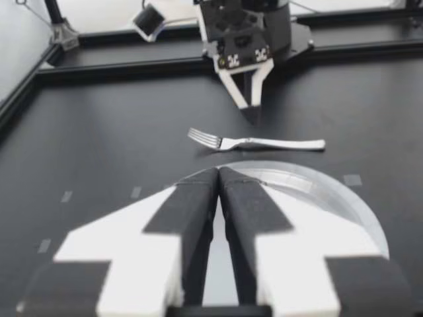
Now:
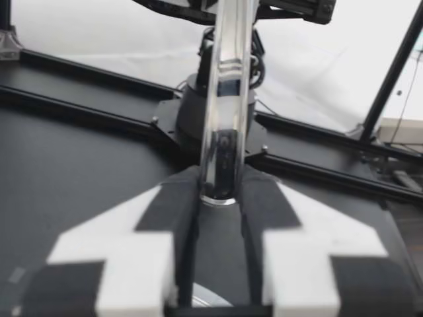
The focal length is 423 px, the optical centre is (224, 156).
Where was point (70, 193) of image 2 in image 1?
[155, 128]
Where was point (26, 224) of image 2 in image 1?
[130, 158]
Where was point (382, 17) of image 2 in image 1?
out of view
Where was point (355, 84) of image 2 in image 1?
out of view
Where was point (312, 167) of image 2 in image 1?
[361, 45]
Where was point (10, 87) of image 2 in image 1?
[81, 66]
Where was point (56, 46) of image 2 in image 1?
[104, 23]
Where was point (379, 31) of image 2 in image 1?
out of view
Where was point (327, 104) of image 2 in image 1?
out of view
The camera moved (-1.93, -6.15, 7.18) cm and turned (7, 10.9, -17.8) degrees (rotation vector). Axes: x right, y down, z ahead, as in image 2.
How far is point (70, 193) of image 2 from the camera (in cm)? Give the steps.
Match in image 1: (155, 128)
Lens distortion: small
Corrected for the turn = (155, 128) rotated by (-7, -10.9, 17.8) degrees = (75, 145)
Parallax in y = 145 - 193 = -48 px
Pixels from centre = 145 - 156 = -11 px
Depth = (focal length * move down - pixels from centre * move ahead) / parallax = (423 * (-6.15) - (-11) * 7.18) / (-48) = (-2601.45 - (-78.98)) / (-48) = -2522.47 / (-48) = 52.6 cm
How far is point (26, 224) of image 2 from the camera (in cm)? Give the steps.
Match in image 1: (130, 158)
Lens distortion: small
Corrected for the turn = (130, 158) rotated by (-7, -10.9, 17.8) degrees = (37, 167)
Parallax in y = 167 - 224 = -57 px
Pixels from centre = 167 - 156 = 11 px
Depth = (focal length * move down - pixels from centre * move ahead) / parallax = (423 * (-6.15) - 11 * 7.18) / (-57) = (-2601.45 - 78.98) / (-57) = -2680.43 / (-57) = 47.0 cm
